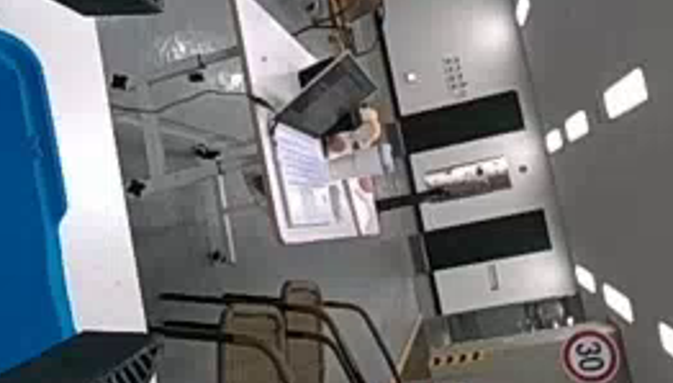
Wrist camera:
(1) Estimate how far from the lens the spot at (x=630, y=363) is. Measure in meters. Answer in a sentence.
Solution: The spot at (x=630, y=363) lies at roughly 7.091 meters from the camera.
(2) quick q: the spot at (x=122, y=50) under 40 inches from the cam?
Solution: no
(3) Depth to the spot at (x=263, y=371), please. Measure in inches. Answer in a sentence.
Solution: Measured from the camera, the spot at (x=263, y=371) is 65.5 inches away.
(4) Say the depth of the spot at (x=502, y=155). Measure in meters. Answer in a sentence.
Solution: The spot at (x=502, y=155) lies at roughly 8.746 meters from the camera.
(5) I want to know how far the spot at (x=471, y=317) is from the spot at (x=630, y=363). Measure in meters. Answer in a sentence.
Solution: The 3D distance between the spot at (x=471, y=317) and the spot at (x=630, y=363) comes to 3.046 meters.
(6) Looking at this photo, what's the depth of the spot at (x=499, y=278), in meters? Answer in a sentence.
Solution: From where the picture was taken, the spot at (x=499, y=278) is about 9.660 meters away.
